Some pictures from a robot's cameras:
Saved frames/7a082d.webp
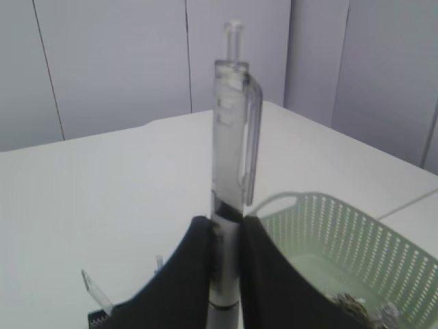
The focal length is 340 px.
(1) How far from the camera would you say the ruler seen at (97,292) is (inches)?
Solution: 16.7 inches.
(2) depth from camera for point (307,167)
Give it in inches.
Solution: 28.3 inches.
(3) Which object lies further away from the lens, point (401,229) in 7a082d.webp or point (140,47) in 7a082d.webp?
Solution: Point (140,47) in 7a082d.webp.
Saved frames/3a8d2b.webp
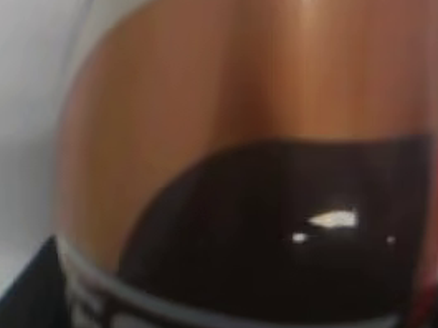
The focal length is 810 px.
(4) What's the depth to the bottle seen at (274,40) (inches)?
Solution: 3.1 inches.
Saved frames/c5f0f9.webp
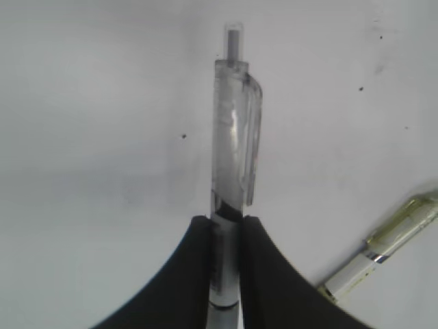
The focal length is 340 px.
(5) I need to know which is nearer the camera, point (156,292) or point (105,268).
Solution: Point (156,292).
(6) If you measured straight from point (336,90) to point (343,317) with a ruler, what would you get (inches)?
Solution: 5.0 inches.
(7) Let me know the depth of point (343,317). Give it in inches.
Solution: 2.5 inches.
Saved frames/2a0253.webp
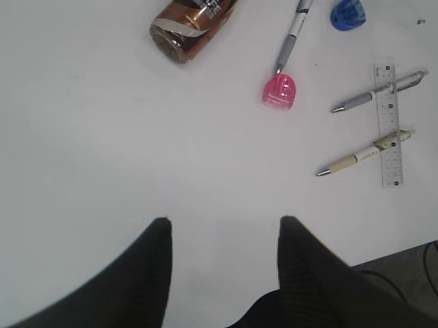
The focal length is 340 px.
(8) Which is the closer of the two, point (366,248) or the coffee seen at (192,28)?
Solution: The coffee seen at (192,28).
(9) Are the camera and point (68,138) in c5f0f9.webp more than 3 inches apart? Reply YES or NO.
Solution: YES.
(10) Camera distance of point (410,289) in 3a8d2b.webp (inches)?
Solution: 3.5 inches.
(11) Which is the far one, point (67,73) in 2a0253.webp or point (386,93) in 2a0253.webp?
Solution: Point (386,93) in 2a0253.webp.
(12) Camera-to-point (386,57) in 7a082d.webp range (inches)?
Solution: 37.5 inches.
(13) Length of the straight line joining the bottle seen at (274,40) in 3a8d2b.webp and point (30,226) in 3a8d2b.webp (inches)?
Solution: 3.1 inches.
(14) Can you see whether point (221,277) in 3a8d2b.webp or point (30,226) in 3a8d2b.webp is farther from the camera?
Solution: Point (30,226) in 3a8d2b.webp.
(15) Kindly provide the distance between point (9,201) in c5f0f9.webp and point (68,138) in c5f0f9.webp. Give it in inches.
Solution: 1.7 inches.
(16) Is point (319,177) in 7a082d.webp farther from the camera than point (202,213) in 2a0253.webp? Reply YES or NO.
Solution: YES.
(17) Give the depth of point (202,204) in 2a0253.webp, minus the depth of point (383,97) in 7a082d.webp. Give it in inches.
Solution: -22.7 inches.
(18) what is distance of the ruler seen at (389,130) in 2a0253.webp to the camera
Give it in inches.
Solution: 17.5 inches.
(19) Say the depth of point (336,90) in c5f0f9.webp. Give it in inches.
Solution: 6.7 inches.
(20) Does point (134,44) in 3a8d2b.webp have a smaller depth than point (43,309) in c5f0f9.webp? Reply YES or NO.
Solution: YES.
